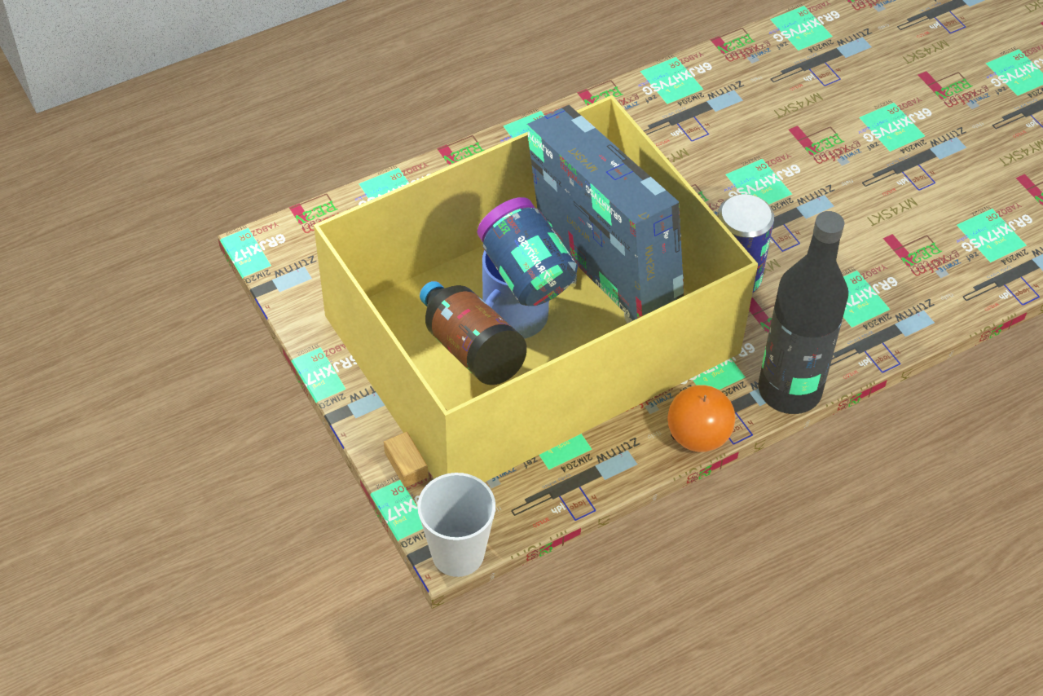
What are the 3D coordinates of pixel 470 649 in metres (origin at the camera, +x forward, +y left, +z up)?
(2.855, 0.082, -0.485)

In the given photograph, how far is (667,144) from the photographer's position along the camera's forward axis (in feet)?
7.578

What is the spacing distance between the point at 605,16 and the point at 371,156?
0.616 meters

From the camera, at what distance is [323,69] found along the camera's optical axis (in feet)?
11.861

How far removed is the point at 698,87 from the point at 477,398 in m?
0.706

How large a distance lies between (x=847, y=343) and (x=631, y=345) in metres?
0.318

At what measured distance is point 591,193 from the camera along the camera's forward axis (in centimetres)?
196.3

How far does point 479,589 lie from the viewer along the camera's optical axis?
2920mm

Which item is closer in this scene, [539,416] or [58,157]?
[539,416]

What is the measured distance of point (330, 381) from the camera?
6.831ft

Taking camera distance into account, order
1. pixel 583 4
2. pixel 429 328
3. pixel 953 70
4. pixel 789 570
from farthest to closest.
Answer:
pixel 583 4 → pixel 789 570 → pixel 953 70 → pixel 429 328

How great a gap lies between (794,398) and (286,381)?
52.78 inches

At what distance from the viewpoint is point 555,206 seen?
6.813ft

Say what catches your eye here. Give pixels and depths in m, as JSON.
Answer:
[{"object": "bottle", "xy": [805, 323], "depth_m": 1.924}, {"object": "block", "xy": [406, 459], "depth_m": 1.990}]

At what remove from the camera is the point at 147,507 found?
3.003 metres

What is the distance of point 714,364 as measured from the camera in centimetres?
209.8

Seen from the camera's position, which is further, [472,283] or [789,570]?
[789,570]

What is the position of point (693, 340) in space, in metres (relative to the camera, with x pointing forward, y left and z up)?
(2.025, -0.196, 0.009)
